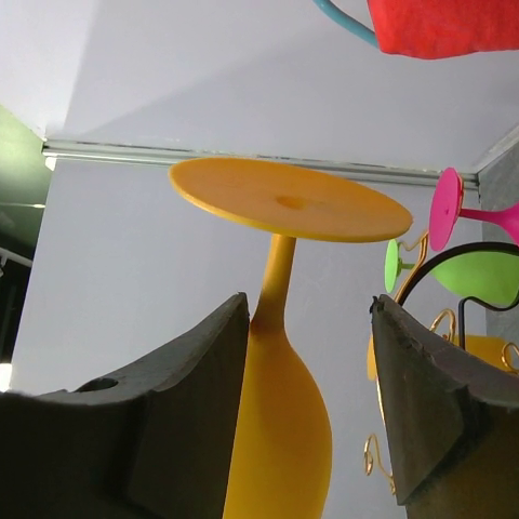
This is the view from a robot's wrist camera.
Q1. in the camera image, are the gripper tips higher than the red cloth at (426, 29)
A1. no

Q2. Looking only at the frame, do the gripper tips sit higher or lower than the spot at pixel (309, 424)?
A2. higher

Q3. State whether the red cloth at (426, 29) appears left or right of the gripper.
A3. right

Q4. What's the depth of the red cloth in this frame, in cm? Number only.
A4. 21.7

